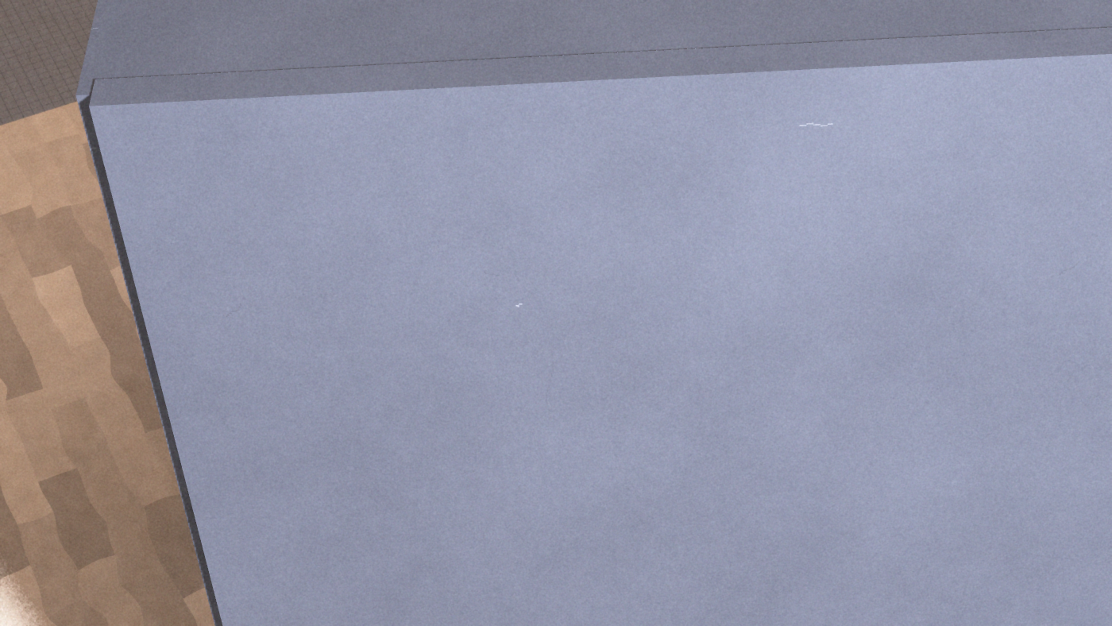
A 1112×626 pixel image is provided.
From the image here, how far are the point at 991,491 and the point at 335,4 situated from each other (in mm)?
209

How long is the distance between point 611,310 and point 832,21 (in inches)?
3.32

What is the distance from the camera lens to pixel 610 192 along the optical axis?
0.425 metres

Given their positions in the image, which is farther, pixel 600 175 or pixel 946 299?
pixel 946 299

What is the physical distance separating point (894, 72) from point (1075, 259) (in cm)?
7.2

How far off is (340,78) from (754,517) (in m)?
0.170

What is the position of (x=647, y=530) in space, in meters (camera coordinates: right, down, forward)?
(0.024, 0.056, 0.505)

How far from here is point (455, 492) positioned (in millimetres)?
492

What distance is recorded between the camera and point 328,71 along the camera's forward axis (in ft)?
1.341

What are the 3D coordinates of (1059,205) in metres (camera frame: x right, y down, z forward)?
(0.112, -0.024, 0.432)

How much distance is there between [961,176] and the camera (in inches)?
16.73

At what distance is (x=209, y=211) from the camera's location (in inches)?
16.70

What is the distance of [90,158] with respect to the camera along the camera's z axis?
1.066 meters

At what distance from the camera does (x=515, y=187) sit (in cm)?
42.2

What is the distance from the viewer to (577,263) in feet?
1.440

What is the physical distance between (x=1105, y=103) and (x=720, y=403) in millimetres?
118

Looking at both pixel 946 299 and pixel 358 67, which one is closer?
pixel 358 67

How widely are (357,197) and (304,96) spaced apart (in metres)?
0.029

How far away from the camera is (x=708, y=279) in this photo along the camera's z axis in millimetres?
444

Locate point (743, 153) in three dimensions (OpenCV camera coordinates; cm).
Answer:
(4.0, -3.4, 41.8)
